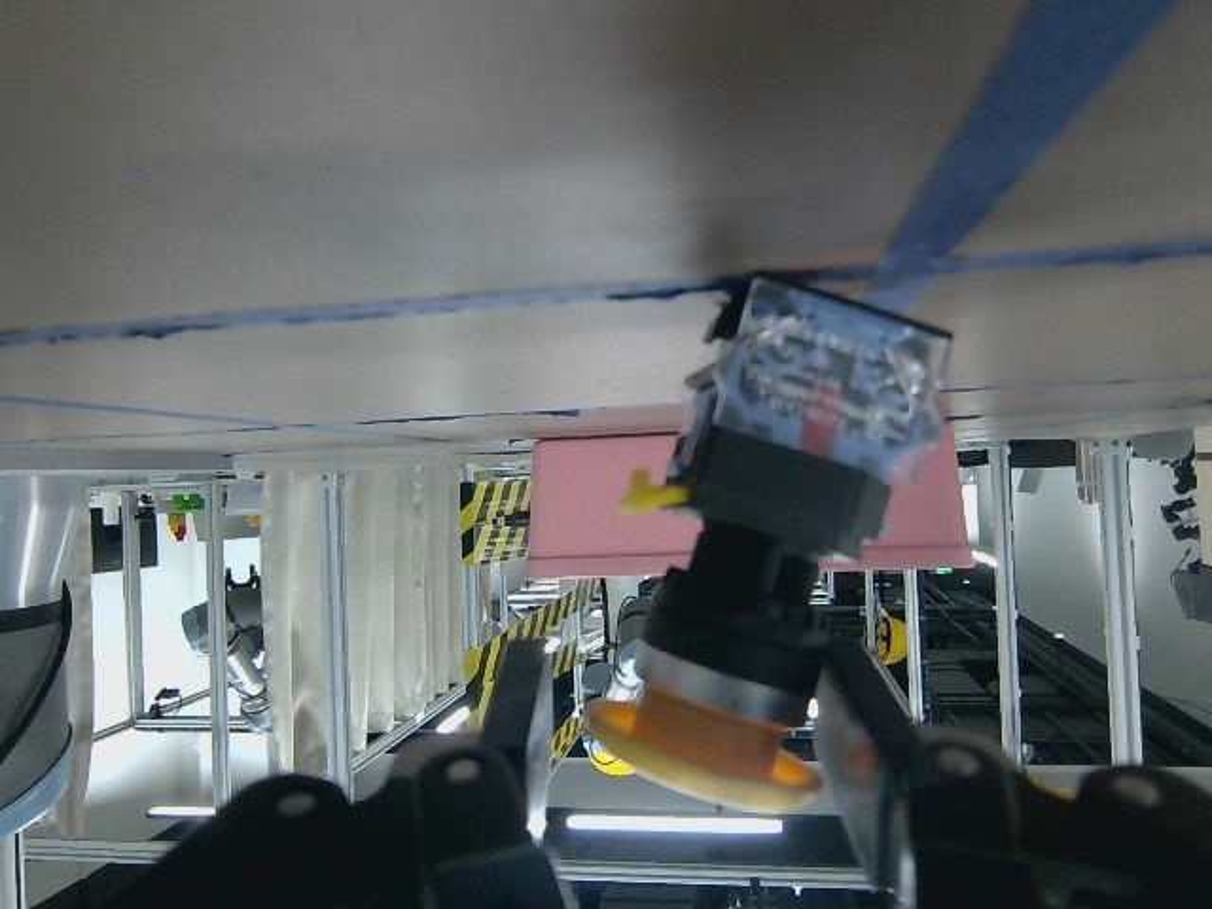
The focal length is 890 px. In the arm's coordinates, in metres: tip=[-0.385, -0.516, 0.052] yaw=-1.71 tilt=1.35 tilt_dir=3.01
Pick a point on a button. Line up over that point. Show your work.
Button: pixel (716, 747)
Going straight down, the gripper lands at: (671, 308)
Offset right in the picture ~ 0.004 m
Offset up in the picture ~ 0.023 m (as if seen from straight overhead; perspective puts the point's pixel below the landing spot)
Picture right, in the arm's axes = (cos(yaw), sin(yaw)) = (cos(-1.71), sin(-1.71)) = (-0.139, -0.990)
Picture up, in the arm's axes = (-sin(yaw), cos(yaw)) = (0.990, -0.139)
Move = offset right * picture right + offset up * picture up = 0.004 * (-0.139, -0.990) + 0.023 * (0.990, -0.139) = (0.022, -0.007) m
Target = tip + move = (-0.385, -0.516) + (0.022, -0.007) = (-0.363, -0.523) m
Distance to move = sqrt(0.022**2 + (-0.007)**2) = 0.023 m
Lined up before moving (within 0.02 m)? 0.023 >= 0.02, so no
